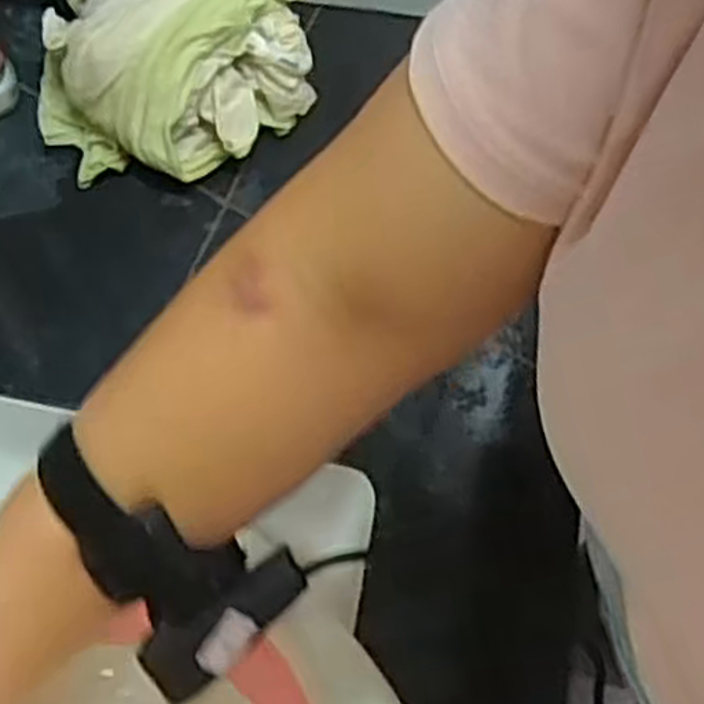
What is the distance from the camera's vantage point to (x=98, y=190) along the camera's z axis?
0.614m

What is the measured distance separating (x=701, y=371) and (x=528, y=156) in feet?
0.243

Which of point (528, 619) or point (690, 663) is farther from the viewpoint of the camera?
point (528, 619)

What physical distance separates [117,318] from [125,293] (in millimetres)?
20

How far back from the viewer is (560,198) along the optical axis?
0.287 meters

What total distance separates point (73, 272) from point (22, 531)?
29.5 cm

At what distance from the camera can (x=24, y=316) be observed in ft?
2.152

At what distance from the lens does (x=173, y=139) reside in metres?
0.579

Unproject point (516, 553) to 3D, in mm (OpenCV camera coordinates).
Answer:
(87, 105, 549)

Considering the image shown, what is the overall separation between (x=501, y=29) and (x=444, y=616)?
14.13 inches

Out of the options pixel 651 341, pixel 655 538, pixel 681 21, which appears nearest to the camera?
pixel 681 21

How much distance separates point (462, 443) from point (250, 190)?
0.210m

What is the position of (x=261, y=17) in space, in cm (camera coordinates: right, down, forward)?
(-5.4, -20.1, 57.4)

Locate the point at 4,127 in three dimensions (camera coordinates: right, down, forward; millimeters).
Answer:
(-235, -152, 647)

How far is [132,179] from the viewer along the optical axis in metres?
0.611

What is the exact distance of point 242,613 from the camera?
1.286 ft

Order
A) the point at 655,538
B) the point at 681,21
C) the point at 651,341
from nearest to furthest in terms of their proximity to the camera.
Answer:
the point at 681,21, the point at 651,341, the point at 655,538

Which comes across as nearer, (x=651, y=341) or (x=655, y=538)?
(x=651, y=341)

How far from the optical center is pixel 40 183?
62.1 centimetres

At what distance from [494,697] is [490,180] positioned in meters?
0.348

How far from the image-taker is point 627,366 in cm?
27.8

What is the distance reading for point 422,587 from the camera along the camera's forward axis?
543 mm

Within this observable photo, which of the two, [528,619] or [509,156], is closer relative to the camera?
[509,156]
